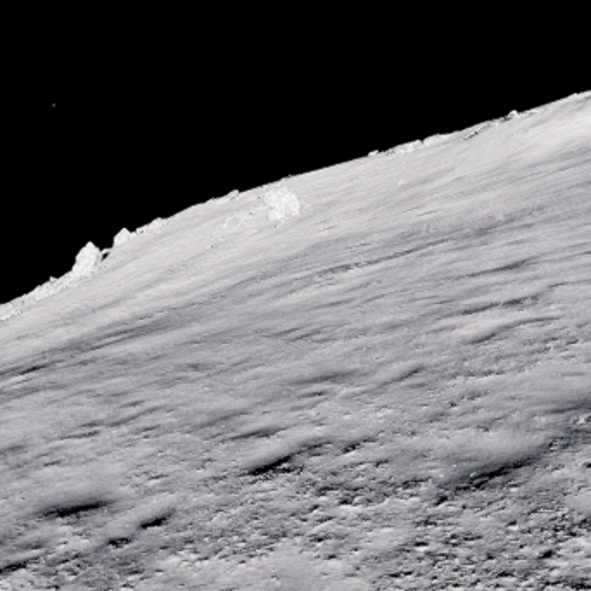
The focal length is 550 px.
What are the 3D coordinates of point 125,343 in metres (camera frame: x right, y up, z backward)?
(-5.99, -1.67, -18.60)

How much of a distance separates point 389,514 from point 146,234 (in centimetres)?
5846

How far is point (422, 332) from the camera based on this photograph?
9878 millimetres

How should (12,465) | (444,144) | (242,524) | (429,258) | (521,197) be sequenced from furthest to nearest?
(444,144), (521,197), (429,258), (12,465), (242,524)

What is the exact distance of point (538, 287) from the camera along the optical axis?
1077 cm

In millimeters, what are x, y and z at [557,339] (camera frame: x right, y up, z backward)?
(3260, -557, -7873)

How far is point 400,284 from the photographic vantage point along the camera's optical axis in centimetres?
1471

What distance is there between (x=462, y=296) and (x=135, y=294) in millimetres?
28286

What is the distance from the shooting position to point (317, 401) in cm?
777

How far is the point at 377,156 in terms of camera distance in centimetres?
5526

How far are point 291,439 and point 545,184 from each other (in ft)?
73.1

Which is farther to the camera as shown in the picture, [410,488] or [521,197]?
[521,197]

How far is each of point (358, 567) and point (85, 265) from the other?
55954 mm

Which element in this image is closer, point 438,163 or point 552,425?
point 552,425

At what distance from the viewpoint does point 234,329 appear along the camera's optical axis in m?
15.1

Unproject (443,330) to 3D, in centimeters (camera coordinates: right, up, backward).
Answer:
(231, -57, -967)

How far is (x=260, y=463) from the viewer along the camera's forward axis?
6181 millimetres

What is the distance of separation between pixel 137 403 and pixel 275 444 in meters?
4.50

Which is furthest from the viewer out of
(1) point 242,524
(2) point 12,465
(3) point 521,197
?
(3) point 521,197

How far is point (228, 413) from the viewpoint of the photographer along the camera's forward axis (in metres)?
8.21

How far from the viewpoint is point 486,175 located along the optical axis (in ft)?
109

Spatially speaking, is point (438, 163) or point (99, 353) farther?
point (438, 163)

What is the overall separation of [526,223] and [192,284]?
18890 millimetres
